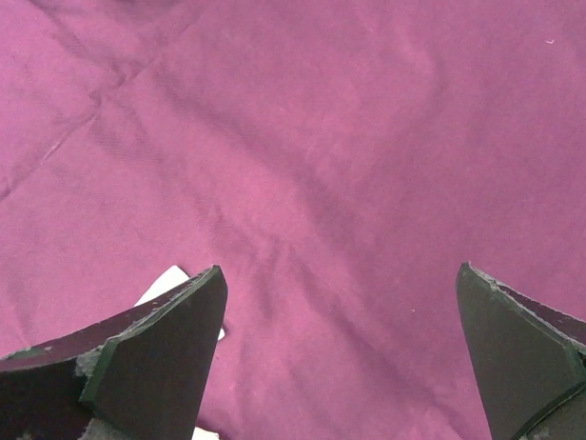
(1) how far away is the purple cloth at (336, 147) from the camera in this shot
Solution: approx. 289 millimeters
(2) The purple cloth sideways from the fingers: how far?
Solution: left by 4 millimeters
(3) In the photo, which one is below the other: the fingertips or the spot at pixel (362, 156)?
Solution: the fingertips
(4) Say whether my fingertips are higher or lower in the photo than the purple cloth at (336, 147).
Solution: lower
